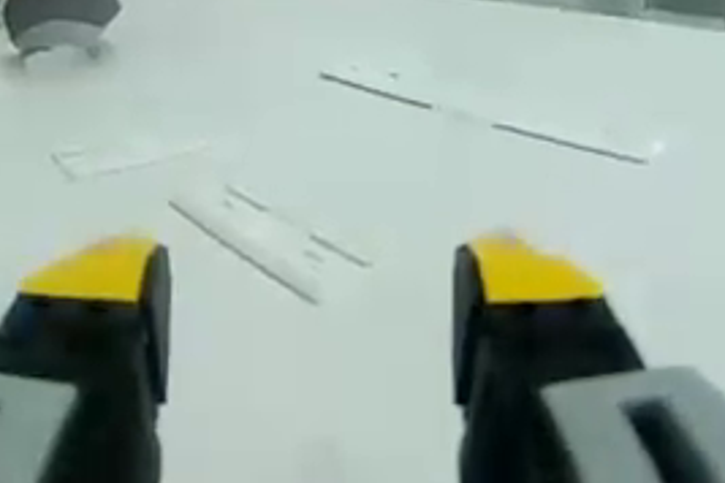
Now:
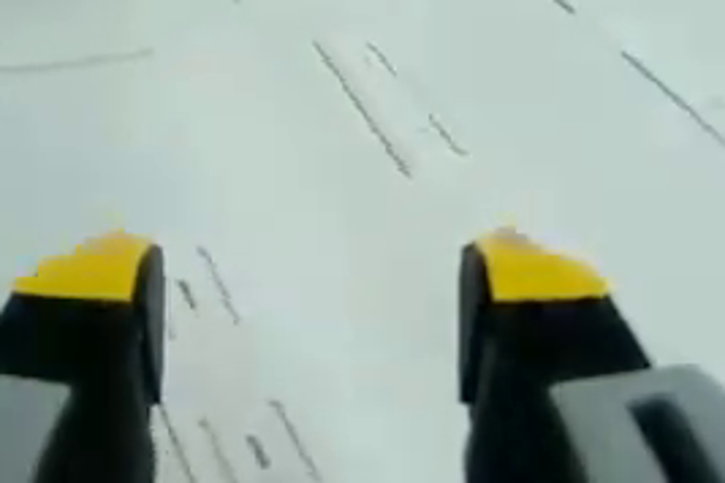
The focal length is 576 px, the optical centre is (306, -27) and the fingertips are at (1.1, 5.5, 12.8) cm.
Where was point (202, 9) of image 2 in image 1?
[39, 193]
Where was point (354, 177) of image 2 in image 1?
[248, 317]
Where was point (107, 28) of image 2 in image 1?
out of view
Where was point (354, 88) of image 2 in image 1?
[224, 234]
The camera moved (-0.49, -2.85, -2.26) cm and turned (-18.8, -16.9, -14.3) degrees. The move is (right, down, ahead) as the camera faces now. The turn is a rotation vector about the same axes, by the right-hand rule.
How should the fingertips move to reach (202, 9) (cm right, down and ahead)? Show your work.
Same point in image 1: (39, 193)
Lens distortion: too large to triangulate
Depth by eye: about 32.8 cm
Right of the camera = (x - centre x) * depth / focal length = (202 - 306) * 32.8 / 576 = -5.9 cm
Down from the camera = (y - centre y) * depth / focal length = (9 - (-27)) * 32.8 / 576 = 2.0 cm
Offset = (right, down, depth) - fingertips = (-5.9, 2.0, 32.8) - (1.1, 5.5, 12.8) = (-7.0, -3.5, 20.0) cm
Between the fingers? no
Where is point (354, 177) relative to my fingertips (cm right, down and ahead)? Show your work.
Same point in image 1: (248, 317)
Lens distortion: too large to triangulate
Depth by eye: about 23.6 cm
Right of the camera: about 2.1 cm
Down from the camera: about 8.8 cm
Offset = (right, down, depth) - fingertips = (2.1, 8.8, 23.6) - (1.1, 5.5, 12.8) = (1.0, 3.3, 10.8) cm
Between the fingers? no
